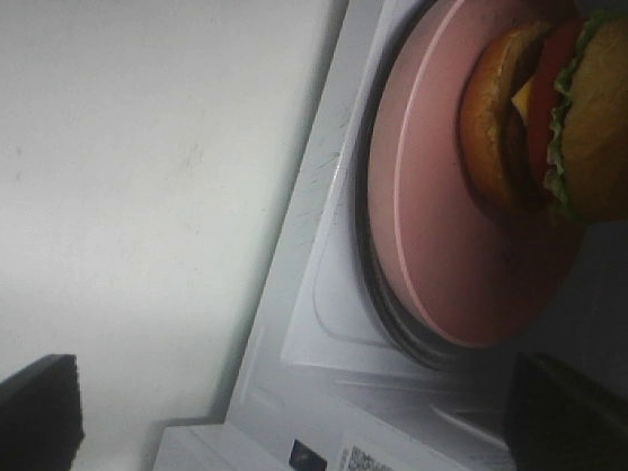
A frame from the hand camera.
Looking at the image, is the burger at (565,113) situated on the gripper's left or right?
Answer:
Right
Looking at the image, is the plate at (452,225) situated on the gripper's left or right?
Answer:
Right
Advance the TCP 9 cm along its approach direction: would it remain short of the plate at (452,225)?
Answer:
Yes
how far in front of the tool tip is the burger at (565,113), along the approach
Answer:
~17 cm
